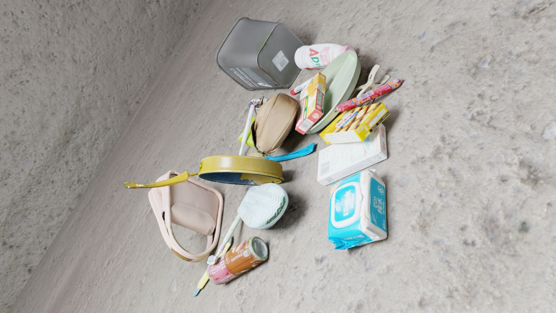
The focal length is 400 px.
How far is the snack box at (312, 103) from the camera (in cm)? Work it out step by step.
Edge pixels: (316, 74), (307, 131)
Physical size ≈ 13.8 cm
Apparent size = √((316 - 307)² + (131 - 74)²) = 58 px
Depth = focal length × physical size / apparent size = 400 × 13.8 / 58 = 95.2 cm
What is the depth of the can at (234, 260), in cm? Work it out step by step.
Edge pixels: (209, 278), (266, 244)
Physical size ≈ 14.7 cm
Apparent size = √((266 - 209)² + (278 - 244)²) = 66 px
Depth = focal length × physical size / apparent size = 400 × 14.7 / 66 = 89.1 cm
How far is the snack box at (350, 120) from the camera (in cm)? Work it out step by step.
Edge pixels: (333, 144), (379, 102)
Physical size ≈ 12.7 cm
Apparent size = √((379 - 333)² + (144 - 102)²) = 62 px
Depth = focal length × physical size / apparent size = 400 × 12.7 / 62 = 81.9 cm
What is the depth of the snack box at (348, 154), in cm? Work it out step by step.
Edge pixels: (317, 171), (386, 141)
Physical size ≈ 15.4 cm
Apparent size = √((386 - 317)² + (171 - 141)²) = 75 px
Depth = focal length × physical size / apparent size = 400 × 15.4 / 75 = 82.1 cm
